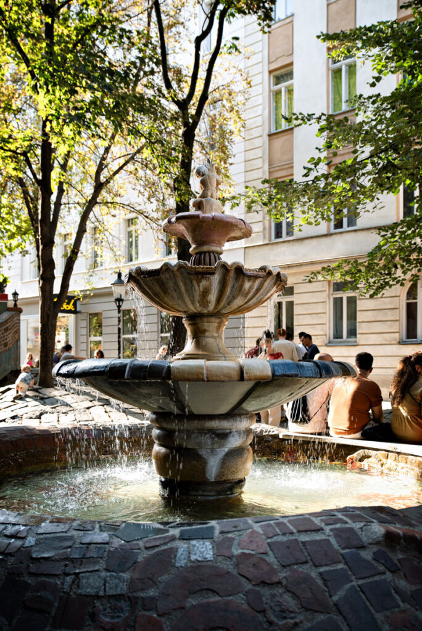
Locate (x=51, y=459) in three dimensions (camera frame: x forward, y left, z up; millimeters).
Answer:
(5391, 1593, -1439)

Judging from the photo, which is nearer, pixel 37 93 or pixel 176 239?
pixel 37 93

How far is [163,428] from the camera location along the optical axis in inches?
163

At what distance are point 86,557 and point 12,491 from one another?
7.88ft

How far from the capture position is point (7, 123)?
12.1m

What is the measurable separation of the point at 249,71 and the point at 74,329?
13871 mm

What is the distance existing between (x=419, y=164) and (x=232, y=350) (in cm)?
1086

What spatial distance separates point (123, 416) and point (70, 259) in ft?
20.5

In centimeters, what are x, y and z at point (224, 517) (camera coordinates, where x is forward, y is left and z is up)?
(363, -9, -136)

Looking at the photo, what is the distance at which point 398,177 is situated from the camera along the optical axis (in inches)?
346

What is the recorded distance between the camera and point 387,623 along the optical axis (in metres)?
2.11

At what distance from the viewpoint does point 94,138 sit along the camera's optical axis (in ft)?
33.7

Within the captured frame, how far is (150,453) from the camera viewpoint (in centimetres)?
607

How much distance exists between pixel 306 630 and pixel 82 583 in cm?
91

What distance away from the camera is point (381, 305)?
15289 millimetres

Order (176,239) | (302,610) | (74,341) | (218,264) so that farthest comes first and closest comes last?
(74,341), (176,239), (218,264), (302,610)

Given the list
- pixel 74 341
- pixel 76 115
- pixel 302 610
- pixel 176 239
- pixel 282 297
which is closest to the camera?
pixel 302 610

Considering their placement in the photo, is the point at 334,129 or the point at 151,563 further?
the point at 334,129

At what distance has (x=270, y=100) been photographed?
19031 mm

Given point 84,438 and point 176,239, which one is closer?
point 84,438

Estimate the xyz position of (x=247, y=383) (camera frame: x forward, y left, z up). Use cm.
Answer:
(359, -24, -45)

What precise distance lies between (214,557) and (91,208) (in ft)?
41.8

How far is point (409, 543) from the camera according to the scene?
238 centimetres
